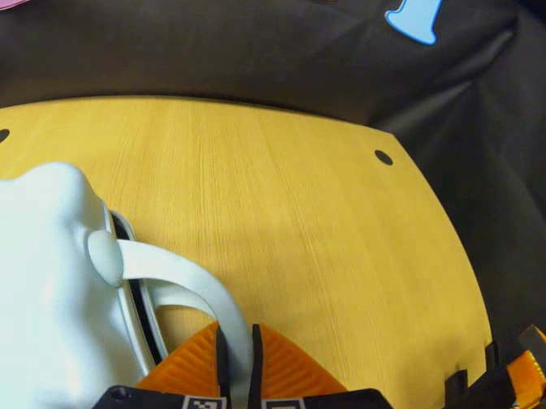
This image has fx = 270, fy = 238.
pixel <214, 195> z distance from camera = 363 millimeters
distance between pixel <330, 175> and pixel <227, 60> = 326 millimeters
pixel <264, 124>/pixel <126, 263> closer to camera = pixel <126, 263>
proximity winner pixel <154, 342> vs pixel <227, 60> = pixel <154, 342>
camera-to-pixel <330, 175> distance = 486 millimeters
distance camera to pixel <371, 185> = 519 millimeters
